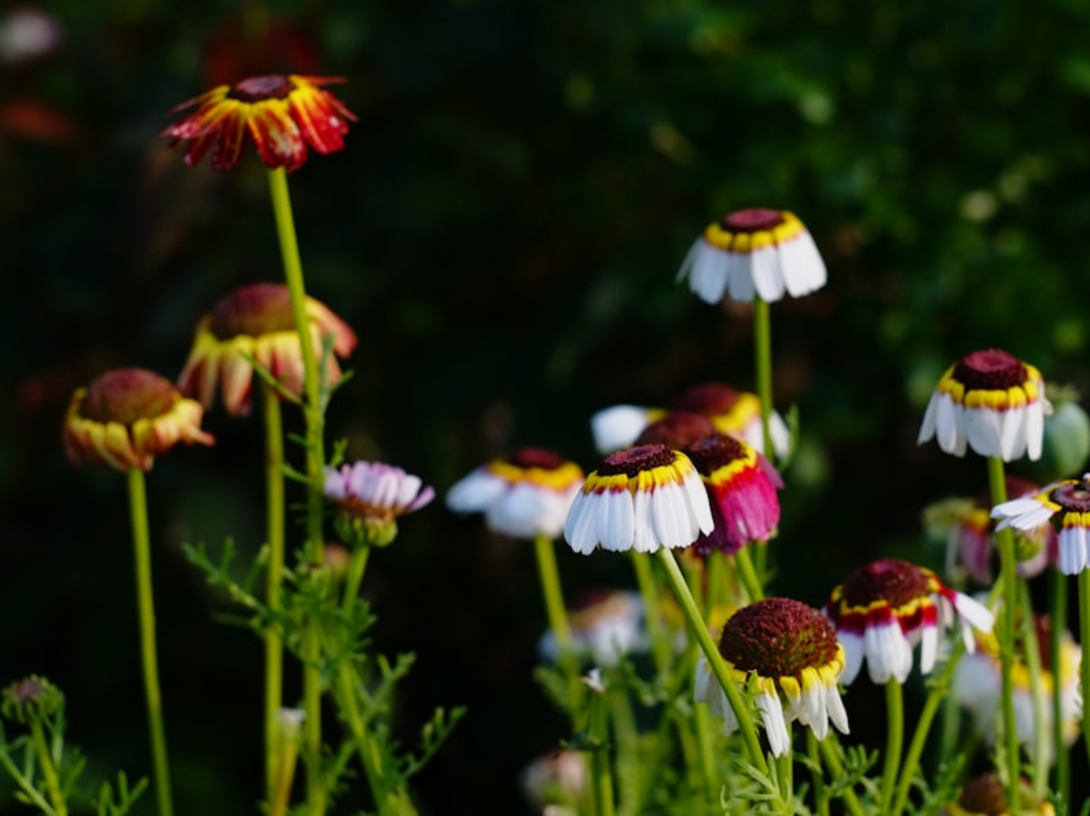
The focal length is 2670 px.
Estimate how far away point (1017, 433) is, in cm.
65.4
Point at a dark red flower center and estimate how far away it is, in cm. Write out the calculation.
Pixel: (778, 638)
Edges: (720, 638), (835, 638)
Span in pixels = 835 - 720 = 115 px
Physical span ~ 2.6 cm
Distance from the camera = focal length * physical span / span in pixels = 2670 * 2.6 / 115 = 60.4 cm
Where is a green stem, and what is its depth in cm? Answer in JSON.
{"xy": [311, 530], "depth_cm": 72.0}
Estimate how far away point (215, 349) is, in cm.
75.9
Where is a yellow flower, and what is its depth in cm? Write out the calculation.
Pixel: (265, 120)
Edges: (158, 135), (352, 113)
Span in pixels = sqrt((352 - 158)**2 + (135 - 113)**2) = 195 px
Physical span ~ 5.1 cm
Distance from the camera = focal length * physical span / span in pixels = 2670 * 5.1 / 195 = 69.8 cm
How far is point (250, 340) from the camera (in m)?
0.748
